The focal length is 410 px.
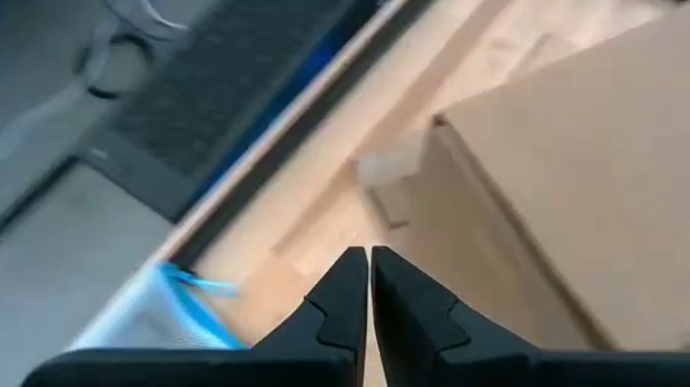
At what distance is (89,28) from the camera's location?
1.567m

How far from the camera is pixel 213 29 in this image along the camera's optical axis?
0.741m

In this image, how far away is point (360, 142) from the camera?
451 millimetres

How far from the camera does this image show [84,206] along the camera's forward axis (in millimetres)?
1254

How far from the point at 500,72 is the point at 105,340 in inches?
19.17

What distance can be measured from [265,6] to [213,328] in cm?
60.9

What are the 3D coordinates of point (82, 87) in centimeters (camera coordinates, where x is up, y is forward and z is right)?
(38.2, 144.6, -94.7)

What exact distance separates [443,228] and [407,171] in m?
0.072

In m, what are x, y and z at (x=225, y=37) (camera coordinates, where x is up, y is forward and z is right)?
(0.281, 0.731, -0.214)

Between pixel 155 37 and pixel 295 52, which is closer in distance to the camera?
pixel 295 52

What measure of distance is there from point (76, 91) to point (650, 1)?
1.635 metres

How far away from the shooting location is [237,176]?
432mm

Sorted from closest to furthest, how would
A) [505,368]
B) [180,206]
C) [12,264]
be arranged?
[505,368], [180,206], [12,264]

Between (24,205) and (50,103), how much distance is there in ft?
1.292

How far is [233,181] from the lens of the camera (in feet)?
1.408

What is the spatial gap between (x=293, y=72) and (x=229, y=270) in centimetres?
40.2

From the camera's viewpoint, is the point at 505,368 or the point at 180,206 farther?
the point at 180,206

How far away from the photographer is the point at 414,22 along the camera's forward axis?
0.514 metres

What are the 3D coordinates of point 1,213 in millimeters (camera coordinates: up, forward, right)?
(-63, 1258, -1093)

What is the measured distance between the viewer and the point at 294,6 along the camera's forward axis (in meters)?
0.749

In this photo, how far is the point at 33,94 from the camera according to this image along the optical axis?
4.761 ft

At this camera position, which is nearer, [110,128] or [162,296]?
[162,296]

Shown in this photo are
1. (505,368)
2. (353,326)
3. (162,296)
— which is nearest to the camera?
(505,368)
